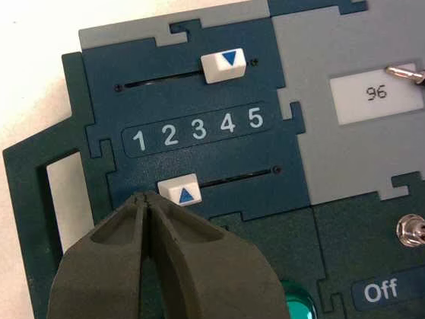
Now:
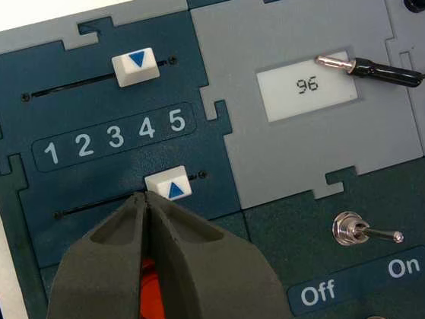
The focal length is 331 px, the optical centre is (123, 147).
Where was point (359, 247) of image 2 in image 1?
out of view
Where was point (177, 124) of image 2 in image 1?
[255, 121]
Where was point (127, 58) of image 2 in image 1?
[219, 56]
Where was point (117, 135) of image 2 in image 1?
[200, 127]
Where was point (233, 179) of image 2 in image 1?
[304, 176]
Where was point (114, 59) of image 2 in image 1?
[203, 57]
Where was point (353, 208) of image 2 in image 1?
[418, 211]
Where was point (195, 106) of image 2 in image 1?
[272, 106]
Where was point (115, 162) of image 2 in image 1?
[197, 153]
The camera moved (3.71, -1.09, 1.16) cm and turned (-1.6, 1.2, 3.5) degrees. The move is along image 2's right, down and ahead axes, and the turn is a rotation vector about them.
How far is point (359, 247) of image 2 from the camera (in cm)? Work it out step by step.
Same point in image 1: out of view, so can't triangulate
Depth by eye ≈ 16.2 cm
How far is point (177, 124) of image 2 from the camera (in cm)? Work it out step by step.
Same point in image 1: (255, 121)
Lens distortion: small
With the camera's turn undone = (255, 121) rotated by (1.6, -1.2, -3.5) degrees = (245, 104)
Shift in x = 245 - 177 = 68 px
Pixels from centre = 245 - 123 = 122 px
Depth = (focal length · move right - pixels from centre · move ahead) / shift = (331 · 3.71 - 122 · 1.16) / 68 = (1228.01 - 141.52) / 68 = 1086.49 / 68 = 16.0 cm
